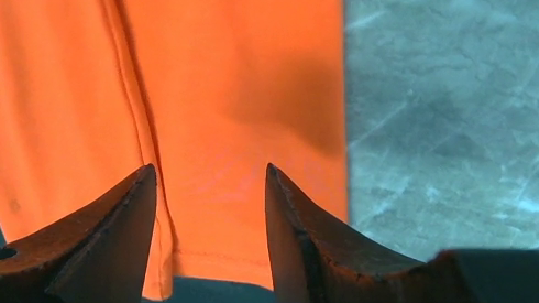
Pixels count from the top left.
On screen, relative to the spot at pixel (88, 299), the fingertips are higher.
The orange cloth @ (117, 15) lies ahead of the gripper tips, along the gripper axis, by 6 centimeters.
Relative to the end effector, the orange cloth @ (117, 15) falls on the left.
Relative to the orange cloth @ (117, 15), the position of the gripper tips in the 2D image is lower.
